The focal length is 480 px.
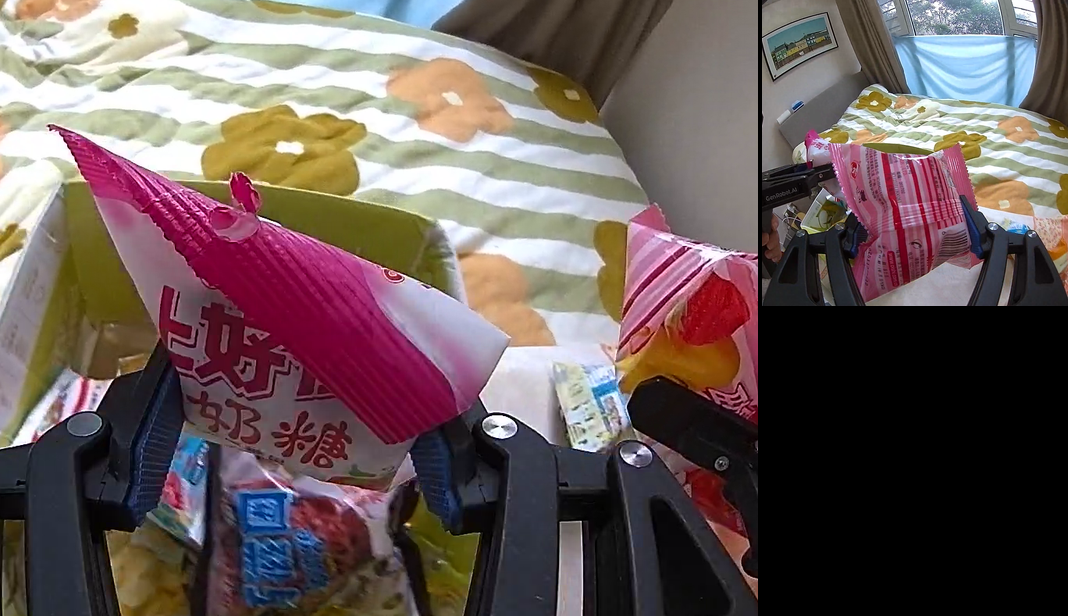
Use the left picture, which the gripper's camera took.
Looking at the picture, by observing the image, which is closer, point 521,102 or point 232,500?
point 232,500

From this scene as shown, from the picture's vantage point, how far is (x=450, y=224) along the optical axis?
2.708 ft

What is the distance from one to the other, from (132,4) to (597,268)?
1.176 metres

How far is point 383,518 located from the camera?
224 millimetres

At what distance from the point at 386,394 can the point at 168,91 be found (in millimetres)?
908

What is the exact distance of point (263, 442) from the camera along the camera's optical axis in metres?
0.101

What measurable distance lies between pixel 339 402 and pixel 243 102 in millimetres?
885

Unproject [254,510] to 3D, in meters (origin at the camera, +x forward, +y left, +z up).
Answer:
(0.212, 0.055, -0.099)

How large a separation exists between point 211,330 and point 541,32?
1.588 metres

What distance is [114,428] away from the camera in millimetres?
75

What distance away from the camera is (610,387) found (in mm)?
424

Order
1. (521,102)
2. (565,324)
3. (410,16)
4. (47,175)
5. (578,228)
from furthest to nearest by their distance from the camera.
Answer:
(410,16) → (521,102) → (578,228) → (565,324) → (47,175)

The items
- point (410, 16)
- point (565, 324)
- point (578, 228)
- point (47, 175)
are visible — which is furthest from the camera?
point (410, 16)

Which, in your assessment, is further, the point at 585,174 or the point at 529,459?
the point at 585,174

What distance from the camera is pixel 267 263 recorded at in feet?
0.258

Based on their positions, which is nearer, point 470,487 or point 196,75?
point 470,487

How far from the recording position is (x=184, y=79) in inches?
31.96

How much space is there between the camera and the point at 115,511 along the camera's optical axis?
6.4cm

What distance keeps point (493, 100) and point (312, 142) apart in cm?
54.0

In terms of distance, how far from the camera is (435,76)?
106.7cm

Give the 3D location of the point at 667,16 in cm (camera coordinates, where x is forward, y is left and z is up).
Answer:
(111.8, -98.0, 83.5)

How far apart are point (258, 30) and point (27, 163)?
2.034ft

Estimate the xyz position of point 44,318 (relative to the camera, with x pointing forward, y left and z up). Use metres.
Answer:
(0.258, 0.214, -0.016)
